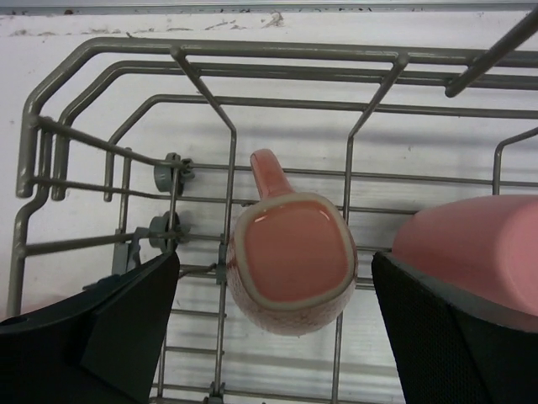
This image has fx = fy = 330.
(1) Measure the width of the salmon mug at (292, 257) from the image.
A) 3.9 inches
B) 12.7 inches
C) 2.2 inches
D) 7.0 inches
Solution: C) 2.2 inches
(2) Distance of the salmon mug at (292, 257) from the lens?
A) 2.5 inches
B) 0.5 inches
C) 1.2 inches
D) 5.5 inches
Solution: D) 5.5 inches
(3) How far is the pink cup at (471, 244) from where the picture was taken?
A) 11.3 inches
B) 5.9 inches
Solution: B) 5.9 inches
